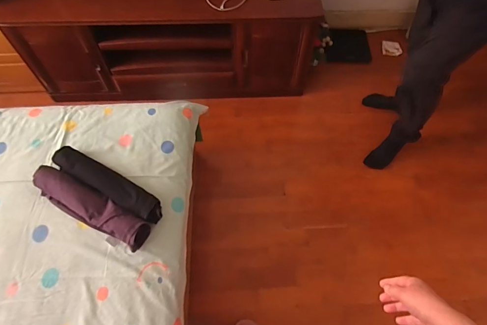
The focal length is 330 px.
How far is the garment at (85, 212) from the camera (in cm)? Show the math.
Edges: (33, 174), (146, 240)
Actual size ≈ 39.3 cm
Size in the image = √((146 − 33)² + (240 − 174)²) = 131 px
Distance from the camera = focal length × actual size / size in the image = 330 × 39.3 / 131 = 99.0 cm
